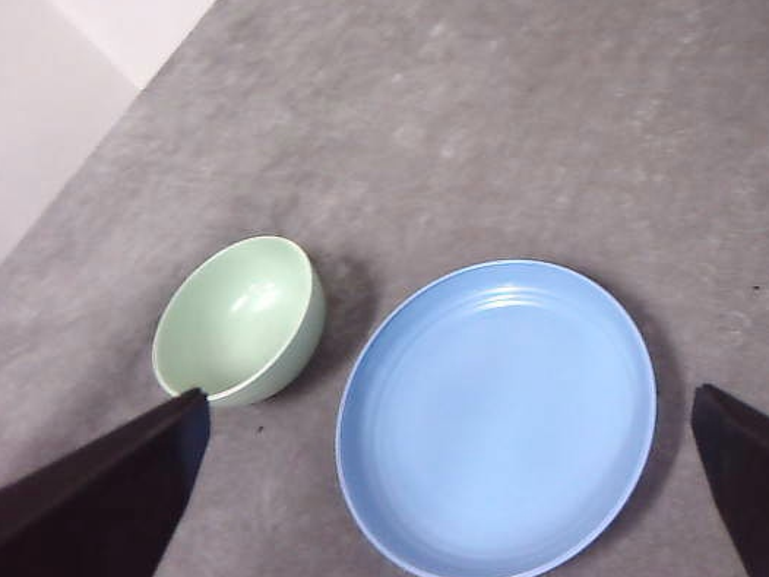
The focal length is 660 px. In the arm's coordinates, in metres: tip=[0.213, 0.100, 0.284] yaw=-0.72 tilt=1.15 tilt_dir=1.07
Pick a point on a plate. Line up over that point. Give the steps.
Plate: pixel (497, 421)
Going straight down, the gripper lands: below the picture
Gap right in the picture ≈ -0.085 m
Gap up in the picture ≈ 0.130 m
Picture right, in the arm's axes = (cos(yaw), sin(yaw)) = (cos(-0.72), sin(-0.72)) = (0.752, -0.659)
Picture up, in the arm's axes = (-sin(yaw), cos(yaw)) = (0.659, 0.752)
Move = gap right × picture right + gap up × picture up = -0.085 × (0.752, -0.659) + 0.130 × (0.659, 0.752) = (0.022, 0.154) m
Target = tip + move = (0.213, 0.100) + (0.022, 0.154) = (0.235, 0.254) m
Distance to move = √(0.022² + 0.154²) = 0.156 m
Already lined up (within 0.02 m)? 0.156 ≥ 0.02, so no
